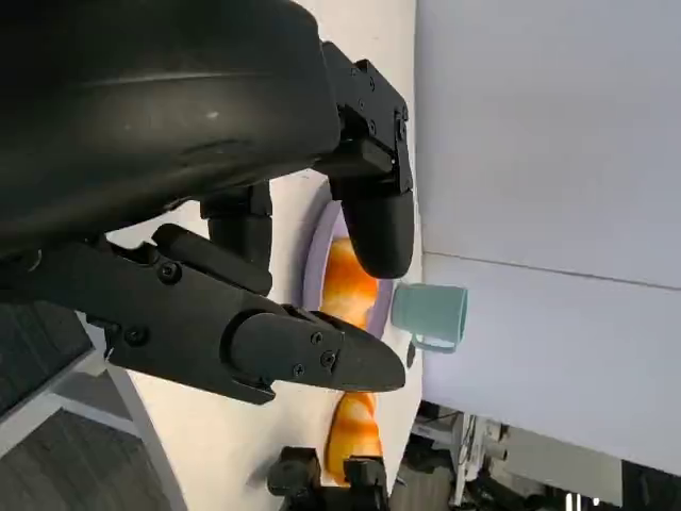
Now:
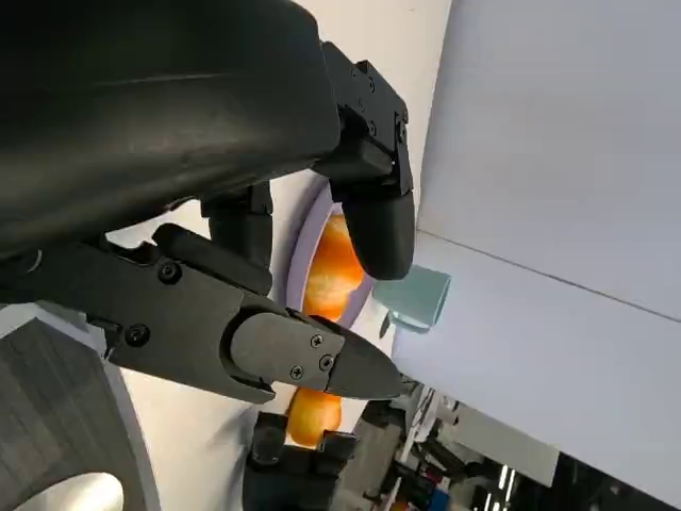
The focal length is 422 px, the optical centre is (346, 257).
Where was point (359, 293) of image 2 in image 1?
[376, 312]
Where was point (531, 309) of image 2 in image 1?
[555, 309]
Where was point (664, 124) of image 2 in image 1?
[642, 100]
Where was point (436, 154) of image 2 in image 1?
[429, 174]
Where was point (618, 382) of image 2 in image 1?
[664, 369]
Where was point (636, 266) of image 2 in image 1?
[651, 244]
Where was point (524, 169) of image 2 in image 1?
[516, 171]
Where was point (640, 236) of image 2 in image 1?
[647, 213]
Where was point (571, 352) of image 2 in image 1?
[607, 347]
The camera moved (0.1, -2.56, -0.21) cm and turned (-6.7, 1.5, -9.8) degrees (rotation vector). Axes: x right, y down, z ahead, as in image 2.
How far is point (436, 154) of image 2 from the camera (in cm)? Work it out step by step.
In image 1: (429, 174)
Lens distortion: small
With the camera's turn undone = (429, 174) rotated by (6.7, -1.5, 9.8) degrees = (437, 137)
Parallax in y = 137 - 154 = -17 px
Pixels from centre = 137 - 257 = -120 px
Depth = (focal length * move down - pixels from centre * move ahead) / parallax = (422 * (-2.56) - (-120) * (-0.21)) / (-17) = (-1080.32 - 25.2) / (-17) = -1105.52 / (-17) = 65.0 cm
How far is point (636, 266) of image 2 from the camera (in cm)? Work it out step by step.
In image 1: (651, 244)
Lens distortion: small
With the camera's turn undone = (651, 244) rotated by (6.7, -1.5, 9.8) degrees = (637, 246)
Parallax in y = 246 - 266 = -20 px
Pixels from centre = 246 - 257 = -11 px
Depth = (focal length * move down - pixels from centre * move ahead) / parallax = (422 * (-2.56) - (-11) * (-0.21)) / (-20) = (-1080.32 - 2.31) / (-20) = -1082.63 / (-20) = 54.1 cm
